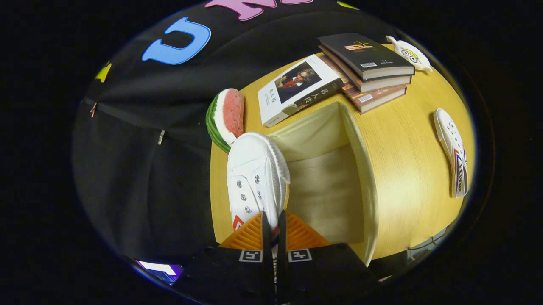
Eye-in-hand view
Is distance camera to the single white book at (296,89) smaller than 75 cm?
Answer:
yes
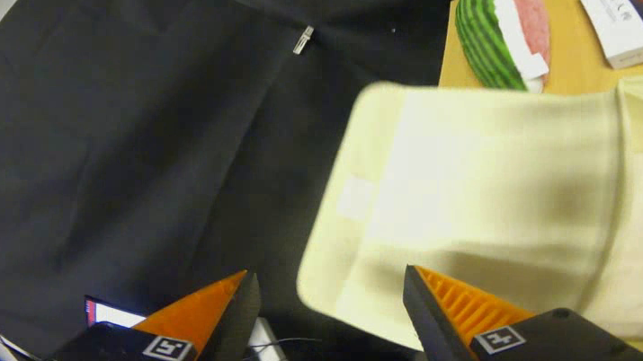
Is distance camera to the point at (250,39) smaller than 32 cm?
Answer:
no
